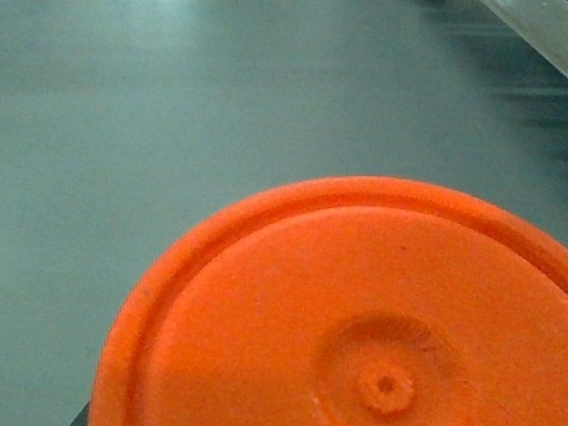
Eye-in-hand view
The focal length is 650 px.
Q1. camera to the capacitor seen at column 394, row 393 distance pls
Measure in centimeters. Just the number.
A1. 6.8

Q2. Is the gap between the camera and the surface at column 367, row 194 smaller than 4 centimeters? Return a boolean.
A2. false

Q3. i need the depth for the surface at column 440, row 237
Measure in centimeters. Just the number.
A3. 6.9

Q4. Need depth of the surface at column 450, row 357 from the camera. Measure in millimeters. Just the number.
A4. 69

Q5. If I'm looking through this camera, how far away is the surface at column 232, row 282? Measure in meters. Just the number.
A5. 0.068

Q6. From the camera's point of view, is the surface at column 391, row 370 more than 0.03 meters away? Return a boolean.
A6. true

